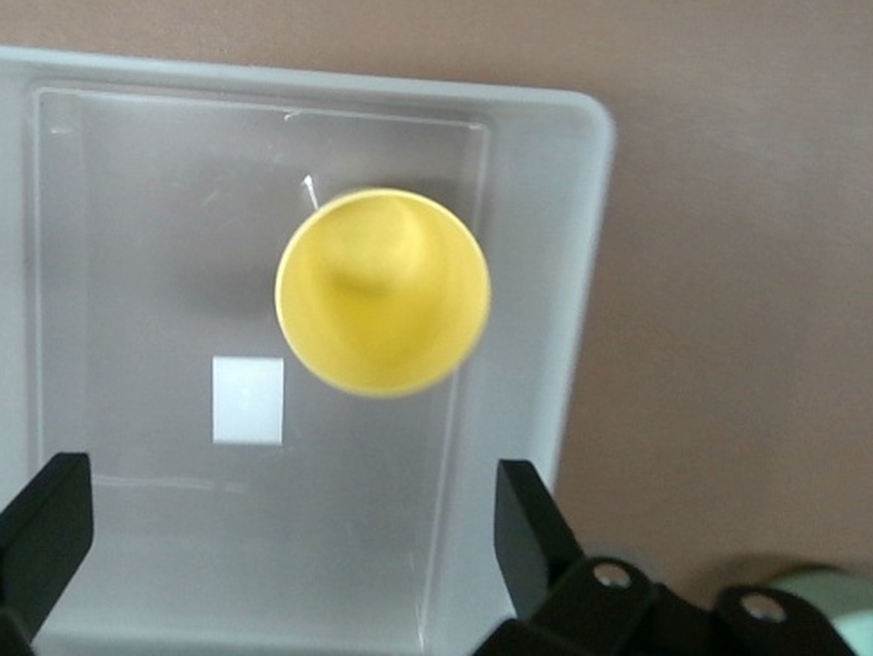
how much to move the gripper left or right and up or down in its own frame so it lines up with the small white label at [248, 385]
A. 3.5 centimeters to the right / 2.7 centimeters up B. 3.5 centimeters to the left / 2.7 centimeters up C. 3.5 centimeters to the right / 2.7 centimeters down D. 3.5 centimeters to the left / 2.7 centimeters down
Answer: D
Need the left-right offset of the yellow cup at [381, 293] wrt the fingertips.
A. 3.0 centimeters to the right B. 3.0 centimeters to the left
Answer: A
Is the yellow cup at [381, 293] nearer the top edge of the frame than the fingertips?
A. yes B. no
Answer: A
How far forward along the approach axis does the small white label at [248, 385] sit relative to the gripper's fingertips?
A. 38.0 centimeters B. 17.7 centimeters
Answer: B
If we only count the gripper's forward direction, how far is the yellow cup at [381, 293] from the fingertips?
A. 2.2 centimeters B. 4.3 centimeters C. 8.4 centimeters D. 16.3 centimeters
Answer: D
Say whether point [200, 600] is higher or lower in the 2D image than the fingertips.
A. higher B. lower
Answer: B
